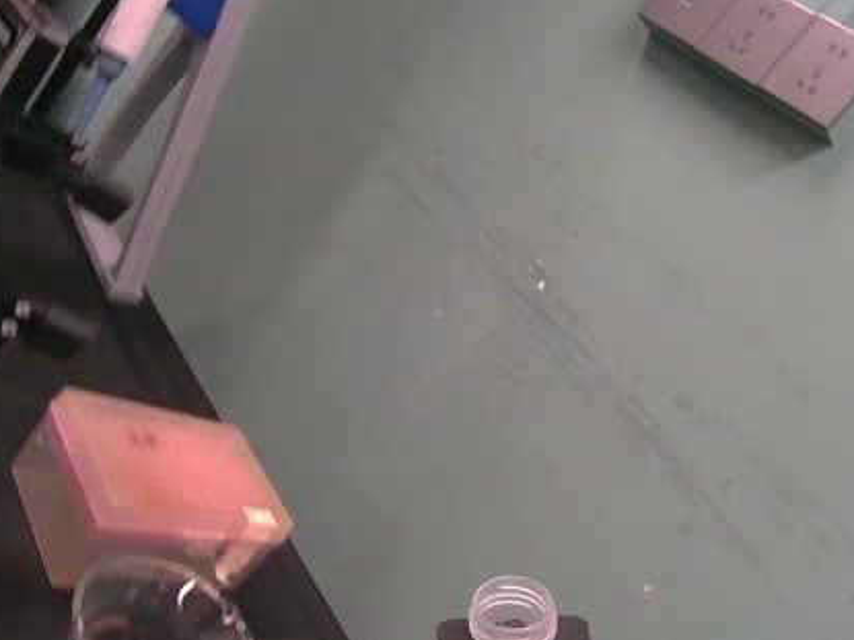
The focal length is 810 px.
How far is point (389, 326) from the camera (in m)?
0.966
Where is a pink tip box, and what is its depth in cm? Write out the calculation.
Location: (116, 476)
Opposite edges: (19, 488), (270, 485)
Size in the image = √((270 − 19)² + (488 − 485)²) = 251 px
Actual size ≈ 12.5 cm
Depth = focal length × actual size / size in the image = 810 × 12.5 / 251 = 40.3 cm
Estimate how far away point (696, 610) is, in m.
0.727
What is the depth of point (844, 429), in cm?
69.2
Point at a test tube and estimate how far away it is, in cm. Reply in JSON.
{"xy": [513, 614], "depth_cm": 15.2}
